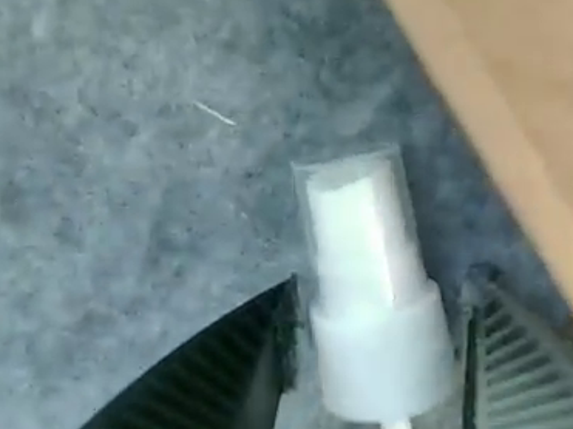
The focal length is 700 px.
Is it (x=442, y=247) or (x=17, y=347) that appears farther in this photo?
(x=17, y=347)

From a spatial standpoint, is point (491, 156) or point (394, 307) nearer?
point (491, 156)

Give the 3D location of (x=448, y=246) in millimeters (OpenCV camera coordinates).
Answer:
(28, 6, 120)

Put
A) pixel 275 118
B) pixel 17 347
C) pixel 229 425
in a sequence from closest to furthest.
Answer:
pixel 229 425 → pixel 275 118 → pixel 17 347

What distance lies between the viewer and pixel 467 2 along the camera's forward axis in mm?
108

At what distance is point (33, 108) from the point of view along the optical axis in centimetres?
12.6

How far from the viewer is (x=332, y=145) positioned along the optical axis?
119 mm

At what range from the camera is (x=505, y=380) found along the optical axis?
9.8cm

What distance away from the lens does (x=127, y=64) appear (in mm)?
121

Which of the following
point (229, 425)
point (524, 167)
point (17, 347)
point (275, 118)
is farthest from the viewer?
point (17, 347)

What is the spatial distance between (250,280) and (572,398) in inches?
2.31

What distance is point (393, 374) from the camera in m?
0.108

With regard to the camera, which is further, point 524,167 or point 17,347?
point 17,347

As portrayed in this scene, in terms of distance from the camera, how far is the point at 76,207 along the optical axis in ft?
0.427

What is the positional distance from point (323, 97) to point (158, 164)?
0.105 feet

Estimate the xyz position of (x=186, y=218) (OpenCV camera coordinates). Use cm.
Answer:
(-1.8, 0.1, 12.7)

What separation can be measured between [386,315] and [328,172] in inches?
0.94

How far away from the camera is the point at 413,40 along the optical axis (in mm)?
75

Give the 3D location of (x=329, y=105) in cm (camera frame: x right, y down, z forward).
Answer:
(0.7, -1.8, 11.7)

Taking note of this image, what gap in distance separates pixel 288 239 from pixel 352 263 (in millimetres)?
21

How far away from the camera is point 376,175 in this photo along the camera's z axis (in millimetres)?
105
